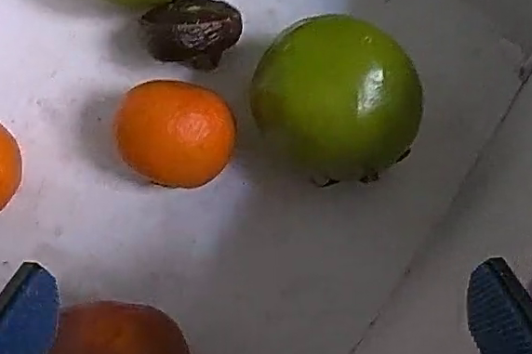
Input: Reading the photo row by row from the bottom, which of the large round green fruit at pixel [337, 94] or the dark wrinkled fruit at pixel [192, 32] would you reach first?
Output: The large round green fruit.
Input: Supposing the image were spun a quarter turn twice, would the large round green fruit at pixel [337, 94] lie to the right or left of the dark wrinkled fruit at pixel [192, 32]?
Output: Left.
Input: If the tangerine at pixel [171, 127] and the large round green fruit at pixel [337, 94] were packed in a box in reverse order from how the photo shows them, which side would the large round green fruit at pixel [337, 94] be on, right or left?
Output: Left.
Input: Zoomed in at the top of this image and scrolling down, which of the dark wrinkled fruit at pixel [192, 32] or the large round green fruit at pixel [337, 94] comes into view first?
Output: The dark wrinkled fruit.
